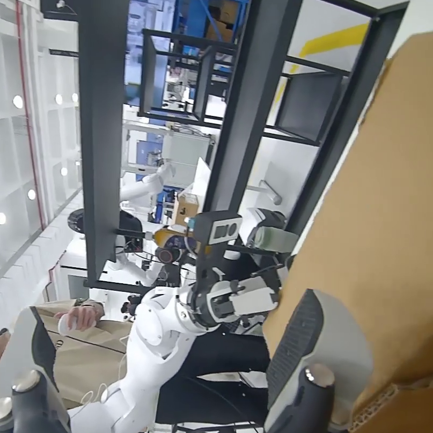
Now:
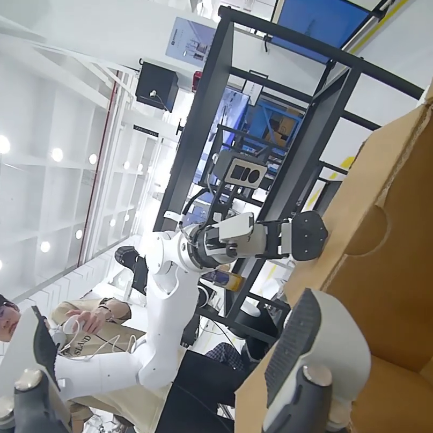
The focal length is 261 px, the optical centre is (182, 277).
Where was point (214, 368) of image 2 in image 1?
[203, 341]
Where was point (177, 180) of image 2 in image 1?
[96, 140]
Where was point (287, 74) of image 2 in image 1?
out of view
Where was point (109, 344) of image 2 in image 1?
[84, 344]
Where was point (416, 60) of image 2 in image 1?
out of view
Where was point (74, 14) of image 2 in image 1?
out of view
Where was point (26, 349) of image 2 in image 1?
on the gripper
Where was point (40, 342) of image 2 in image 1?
on the gripper
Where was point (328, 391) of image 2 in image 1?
on the gripper
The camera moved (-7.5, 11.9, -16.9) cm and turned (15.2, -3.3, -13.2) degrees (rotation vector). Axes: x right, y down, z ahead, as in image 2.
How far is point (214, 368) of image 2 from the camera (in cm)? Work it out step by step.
Same point in image 1: (203, 341)
Lens distortion: small
Corrected for the turn = (203, 341) rotated by (-15.2, 3.3, 13.2) degrees = (196, 427)
Parallax in y = 427 − 368 = 59 px
Pixels from centre = 427 − 277 = 150 px
Depth = (focal length × move down − pixels from centre × move ahead) / parallax = (261 × 11.9 − 150 × (-16.9)) / 59 = (3105.9 − (-2535)) / 59 = 5640.9 / 59 = 95.6 cm
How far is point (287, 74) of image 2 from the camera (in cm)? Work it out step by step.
Same point in image 1: out of view, so can't triangulate
Depth by eye ≈ 275.4 cm
